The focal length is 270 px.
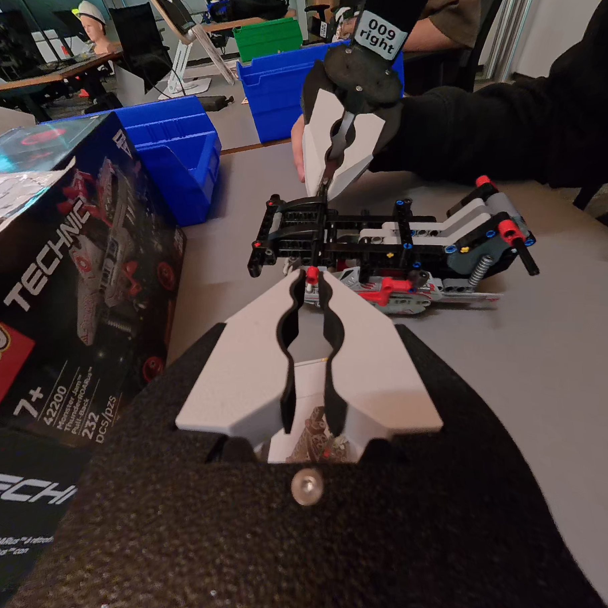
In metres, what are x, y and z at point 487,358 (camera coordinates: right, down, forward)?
(0.135, 0.040, 0.196)

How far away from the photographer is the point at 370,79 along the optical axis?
0.771ft

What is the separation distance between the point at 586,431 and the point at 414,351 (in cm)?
16.5

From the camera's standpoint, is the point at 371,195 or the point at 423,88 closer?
the point at 371,195

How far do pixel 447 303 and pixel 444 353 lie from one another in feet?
0.167

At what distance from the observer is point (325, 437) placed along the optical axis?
17.7 cm

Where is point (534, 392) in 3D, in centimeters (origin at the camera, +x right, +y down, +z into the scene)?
(15.4, 5.9, 17.7)

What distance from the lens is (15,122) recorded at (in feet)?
7.407

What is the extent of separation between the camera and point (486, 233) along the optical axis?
16.0 cm

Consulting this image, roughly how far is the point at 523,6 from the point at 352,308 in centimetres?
403.4

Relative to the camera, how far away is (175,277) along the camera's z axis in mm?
286

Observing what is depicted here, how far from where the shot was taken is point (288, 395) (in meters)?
0.072

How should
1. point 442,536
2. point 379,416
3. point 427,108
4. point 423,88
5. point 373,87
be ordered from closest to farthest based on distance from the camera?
point 442,536 < point 379,416 < point 373,87 < point 427,108 < point 423,88

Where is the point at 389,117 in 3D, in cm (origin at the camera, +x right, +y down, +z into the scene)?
(7.5, -16.4, 23.4)

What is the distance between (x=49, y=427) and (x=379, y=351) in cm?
14.9

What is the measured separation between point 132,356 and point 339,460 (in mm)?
154

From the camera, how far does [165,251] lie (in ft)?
0.902

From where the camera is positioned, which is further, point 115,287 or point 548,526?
point 115,287

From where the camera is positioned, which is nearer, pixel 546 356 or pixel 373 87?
pixel 546 356

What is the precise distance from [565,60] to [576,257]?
0.212m

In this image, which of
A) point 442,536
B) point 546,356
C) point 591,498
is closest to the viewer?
point 442,536

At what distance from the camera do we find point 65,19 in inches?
113.11

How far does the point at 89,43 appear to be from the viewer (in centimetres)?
306.4
